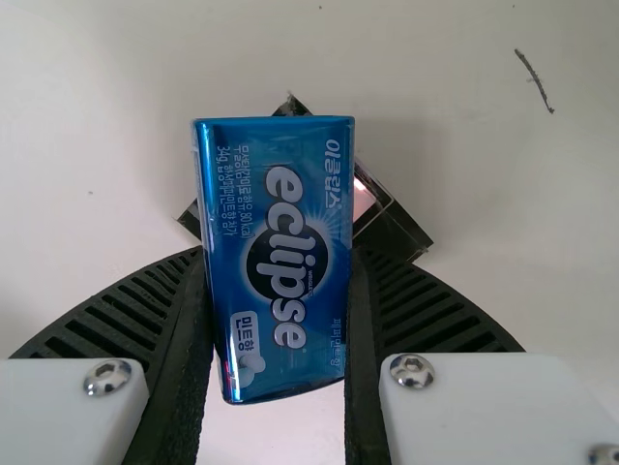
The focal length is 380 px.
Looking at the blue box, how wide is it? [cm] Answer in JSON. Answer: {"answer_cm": 3.7}
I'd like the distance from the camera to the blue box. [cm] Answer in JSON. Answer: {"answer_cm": 9.0}
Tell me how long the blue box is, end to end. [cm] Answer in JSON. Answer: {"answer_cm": 7.4}
